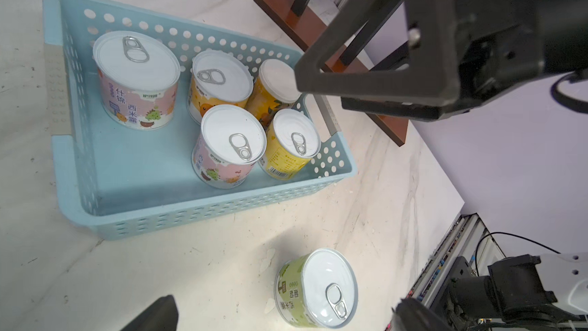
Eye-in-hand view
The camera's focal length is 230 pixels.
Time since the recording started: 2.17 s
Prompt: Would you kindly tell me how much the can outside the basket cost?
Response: Sorry, the photo can't tell me.

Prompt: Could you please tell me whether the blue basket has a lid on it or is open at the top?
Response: The blue basket is open at the top.

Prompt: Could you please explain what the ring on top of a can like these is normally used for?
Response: It is normally pulled to open the can.

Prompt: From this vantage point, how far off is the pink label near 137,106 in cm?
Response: About 23.8 cm.

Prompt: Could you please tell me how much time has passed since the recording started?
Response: It has been 2.17 seconds since the recording started.

